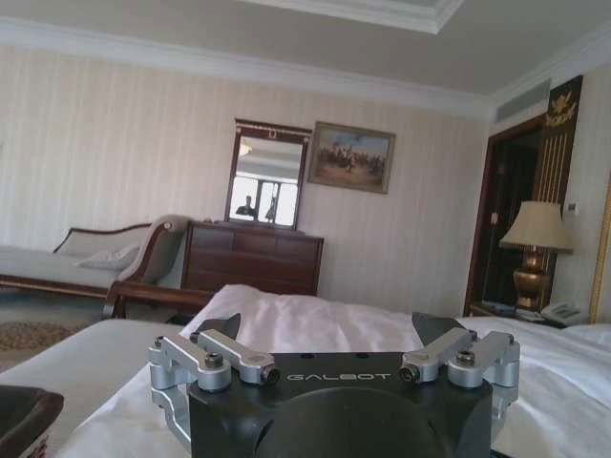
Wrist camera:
How much further from the lens than the surface at (x=245, y=289) is the surface at (x=576, y=104) in m? Number only.
0.97

Work out how far the surface at (x=399, y=291) is from the camera's viewpoint. Answer in m. Number only.
3.72

Let me know the depth of the surface at (x=510, y=64). Answer in m. Number only.
3.04

I need the actual distance from the surface at (x=332, y=209) to the surface at (x=399, y=291), not the on-screen one. Answer in m. Number only.
1.05

What's the camera depth reading for the surface at (x=397, y=86) in m? Number only.
3.69

Please report the distance between the lens and the surface at (x=205, y=117). Answer in m. Number only.
3.58

What's the 3D distance the surface at (x=576, y=104) to the surface at (x=205, y=117) in m? Number only.
3.01

How far is the surface at (x=332, y=209) from where the picture was taken in m? Number only.
3.67

